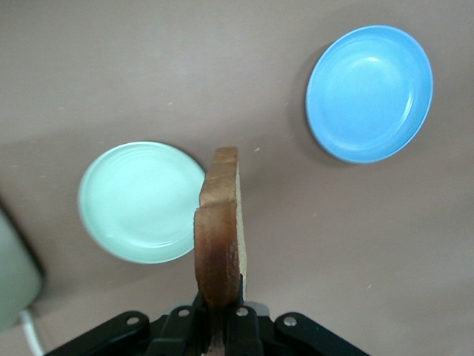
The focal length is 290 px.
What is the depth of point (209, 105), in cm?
43.2
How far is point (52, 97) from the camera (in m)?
0.41
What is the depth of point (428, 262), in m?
0.55
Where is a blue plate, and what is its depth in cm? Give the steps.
Position in the image: (369, 93)
Edges: (319, 144), (419, 44)
Size in the image = √((419 - 319)² + (144 - 44)²) = 141 px
True size ≈ 20.1 cm
Distance from the camera = focal length · true size / size in the image = 290 · 20.1 / 141 = 41.3 cm
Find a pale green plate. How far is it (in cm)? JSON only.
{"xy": [141, 200], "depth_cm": 45.5}
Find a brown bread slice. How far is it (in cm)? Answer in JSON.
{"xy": [219, 222], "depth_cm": 12.3}
